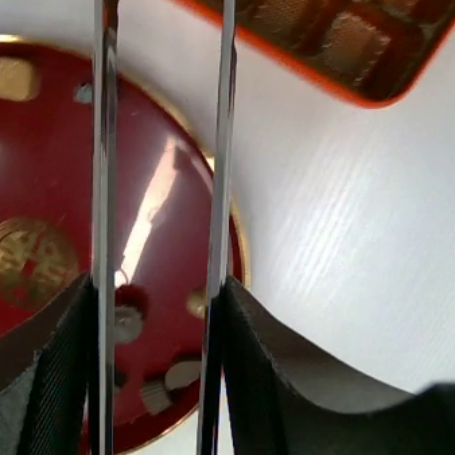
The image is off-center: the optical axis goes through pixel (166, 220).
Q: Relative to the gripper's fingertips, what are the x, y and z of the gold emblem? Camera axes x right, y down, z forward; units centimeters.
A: (-9.4, 0.8, 21.8)
